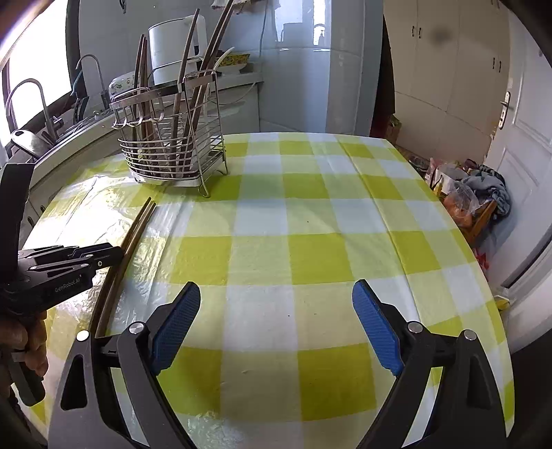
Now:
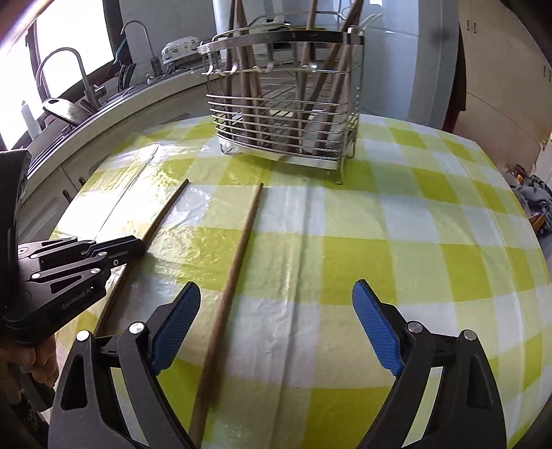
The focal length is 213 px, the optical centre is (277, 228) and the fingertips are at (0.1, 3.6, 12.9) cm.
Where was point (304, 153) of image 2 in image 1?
[177, 177]
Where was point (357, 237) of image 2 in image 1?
[206, 236]
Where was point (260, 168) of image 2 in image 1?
[157, 192]
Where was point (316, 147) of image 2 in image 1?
[182, 171]
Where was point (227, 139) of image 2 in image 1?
[135, 172]
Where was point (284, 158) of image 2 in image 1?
[167, 182]
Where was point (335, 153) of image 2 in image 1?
[194, 173]
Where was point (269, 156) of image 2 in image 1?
[157, 182]
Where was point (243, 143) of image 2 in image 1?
[143, 175]
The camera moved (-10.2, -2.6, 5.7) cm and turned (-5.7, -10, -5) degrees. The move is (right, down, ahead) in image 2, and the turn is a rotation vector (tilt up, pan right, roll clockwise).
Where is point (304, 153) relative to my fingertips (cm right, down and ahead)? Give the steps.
In image 1: (177, 177)
Lens distortion: too large to triangulate
Depth by eye: about 19.6 cm
Right of the camera: about 2.7 cm
Down from the camera: about -7.2 cm
Offset = (right, down, depth) - fingertips = (2.7, -7.2, 19.6) - (0.1, 3.6, 12.9) = (2.6, -10.8, 6.7) cm
Would the fingertips close on that exact spot? no
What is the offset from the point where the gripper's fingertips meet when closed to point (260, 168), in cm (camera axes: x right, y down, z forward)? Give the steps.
In image 1: (157, 192)
Lens distortion: too large to triangulate
Depth by eye: about 23.6 cm
Right of the camera: about -1.9 cm
Down from the camera: about -6.8 cm
Offset = (right, down, depth) - fingertips = (-1.9, -6.8, 23.6) - (0.1, 3.6, 12.9) = (-2.0, -10.4, 10.7) cm
Would the fingertips close on that exact spot? no
